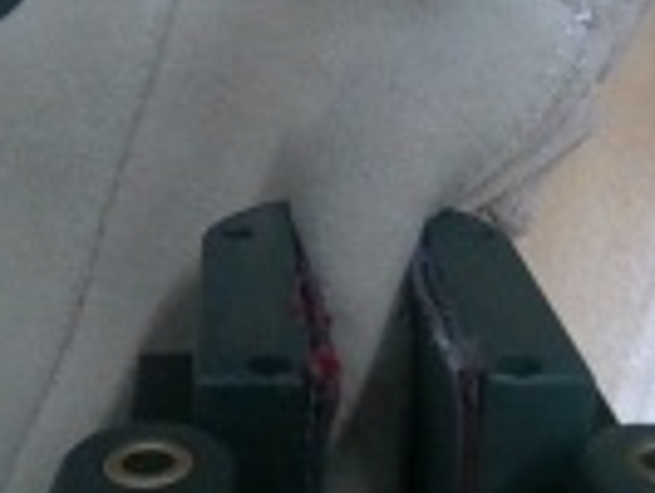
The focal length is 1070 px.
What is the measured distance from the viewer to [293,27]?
0.124 m

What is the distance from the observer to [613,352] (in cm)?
15.4

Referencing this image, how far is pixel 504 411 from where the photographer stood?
0.076 metres

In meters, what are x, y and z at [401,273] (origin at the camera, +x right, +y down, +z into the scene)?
(0.007, 0.003, 0.102)

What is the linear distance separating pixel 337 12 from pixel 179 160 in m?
0.026

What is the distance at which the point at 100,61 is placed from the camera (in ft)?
0.406

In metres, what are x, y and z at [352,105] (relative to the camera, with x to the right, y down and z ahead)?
(0.002, -0.015, 0.117)

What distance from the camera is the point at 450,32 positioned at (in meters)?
0.123

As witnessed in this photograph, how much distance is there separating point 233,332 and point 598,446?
0.028m

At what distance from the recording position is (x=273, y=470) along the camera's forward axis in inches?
3.02

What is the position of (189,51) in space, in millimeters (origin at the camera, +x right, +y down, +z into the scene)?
(-16, -22, 123)

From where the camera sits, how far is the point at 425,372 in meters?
0.089

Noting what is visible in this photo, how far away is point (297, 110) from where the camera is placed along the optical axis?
11.8 centimetres

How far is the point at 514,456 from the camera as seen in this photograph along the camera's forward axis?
7.6 centimetres
